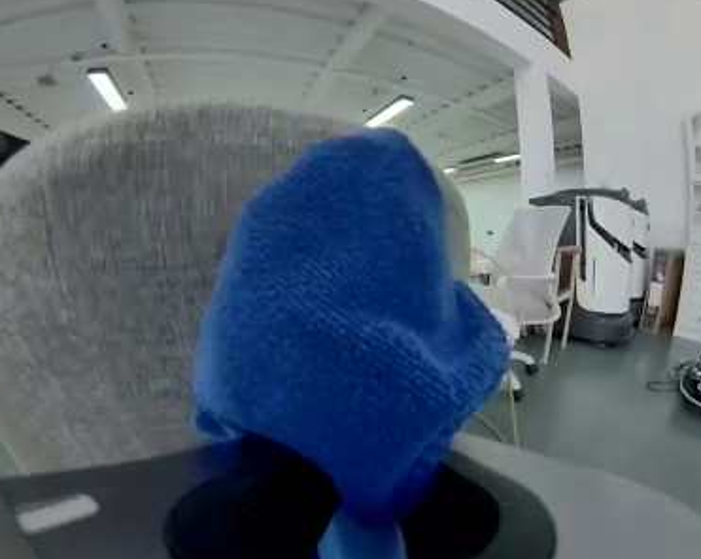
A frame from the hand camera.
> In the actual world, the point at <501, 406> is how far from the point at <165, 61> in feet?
12.6 ft
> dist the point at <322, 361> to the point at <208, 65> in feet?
11.6 ft
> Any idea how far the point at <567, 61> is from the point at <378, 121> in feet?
7.9 ft
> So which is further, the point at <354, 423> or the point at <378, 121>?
The point at <378, 121>
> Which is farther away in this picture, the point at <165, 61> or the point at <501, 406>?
The point at <165, 61>
